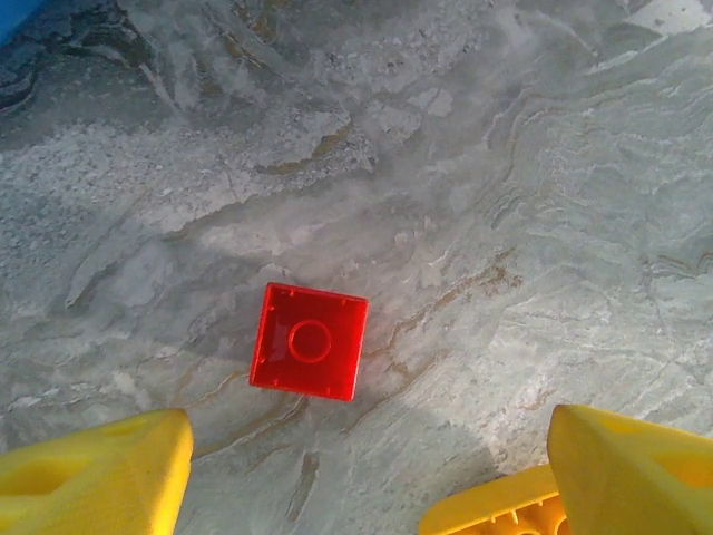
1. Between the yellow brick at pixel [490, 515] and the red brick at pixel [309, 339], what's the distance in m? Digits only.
0.078
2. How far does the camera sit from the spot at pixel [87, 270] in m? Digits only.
0.151
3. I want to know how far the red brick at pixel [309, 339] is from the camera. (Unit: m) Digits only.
0.135
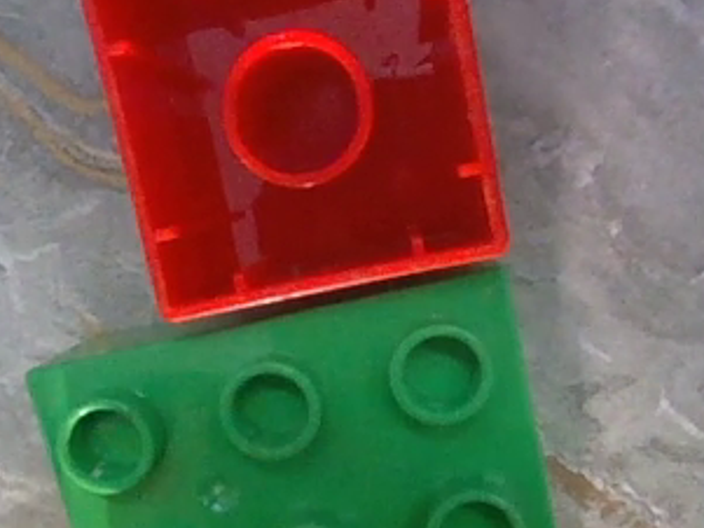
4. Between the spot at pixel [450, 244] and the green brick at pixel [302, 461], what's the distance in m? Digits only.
0.025
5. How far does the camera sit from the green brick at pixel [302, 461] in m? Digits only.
0.087
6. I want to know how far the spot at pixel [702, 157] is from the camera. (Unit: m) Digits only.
0.101
